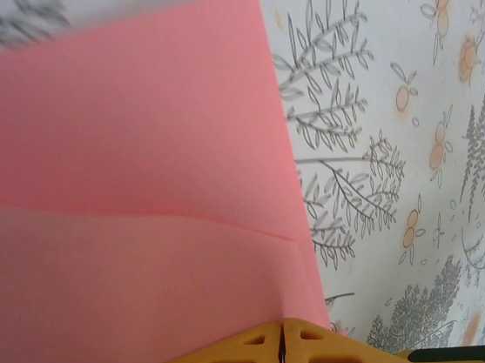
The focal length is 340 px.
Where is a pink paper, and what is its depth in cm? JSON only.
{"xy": [145, 115], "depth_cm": 5.6}
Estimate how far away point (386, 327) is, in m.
0.149
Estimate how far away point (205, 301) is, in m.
0.072
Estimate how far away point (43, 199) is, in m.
0.049
